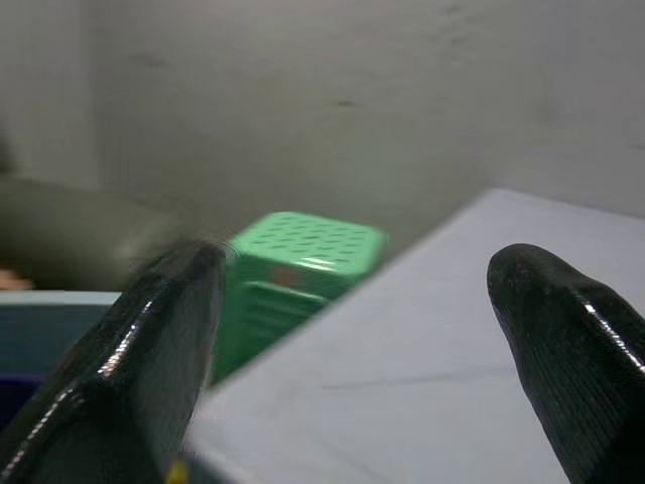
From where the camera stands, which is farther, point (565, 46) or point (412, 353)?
point (565, 46)

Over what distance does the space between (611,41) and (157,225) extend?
3.175 ft

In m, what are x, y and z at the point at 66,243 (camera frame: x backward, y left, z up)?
(-0.822, 0.511, -0.013)

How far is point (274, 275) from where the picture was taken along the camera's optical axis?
0.750 metres

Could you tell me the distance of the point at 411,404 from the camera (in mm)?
192

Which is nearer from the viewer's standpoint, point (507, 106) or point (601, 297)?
point (601, 297)

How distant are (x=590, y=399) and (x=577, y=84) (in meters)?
0.913

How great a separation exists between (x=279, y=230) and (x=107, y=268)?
33.8cm

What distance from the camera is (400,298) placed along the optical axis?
0.296m

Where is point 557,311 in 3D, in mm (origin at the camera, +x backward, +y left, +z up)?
(-72, -43, -13)

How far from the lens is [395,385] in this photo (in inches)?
8.07

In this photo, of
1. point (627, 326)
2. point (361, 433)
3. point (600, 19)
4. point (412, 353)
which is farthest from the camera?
point (600, 19)

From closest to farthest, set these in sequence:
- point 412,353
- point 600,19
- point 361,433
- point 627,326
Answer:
point 627,326 < point 361,433 < point 412,353 < point 600,19

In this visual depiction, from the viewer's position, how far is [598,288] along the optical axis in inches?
2.79

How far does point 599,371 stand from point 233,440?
0.463 feet

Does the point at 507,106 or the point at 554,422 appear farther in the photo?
the point at 507,106

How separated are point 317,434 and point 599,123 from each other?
0.878 metres

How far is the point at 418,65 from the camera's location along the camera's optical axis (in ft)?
2.783

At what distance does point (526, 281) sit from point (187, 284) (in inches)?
2.66

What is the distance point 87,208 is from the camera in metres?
0.881

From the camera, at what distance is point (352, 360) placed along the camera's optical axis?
8.69 inches

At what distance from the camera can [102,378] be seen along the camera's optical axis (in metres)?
0.056

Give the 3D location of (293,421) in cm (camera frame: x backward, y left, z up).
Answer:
(-17.5, 1.1, -8.0)
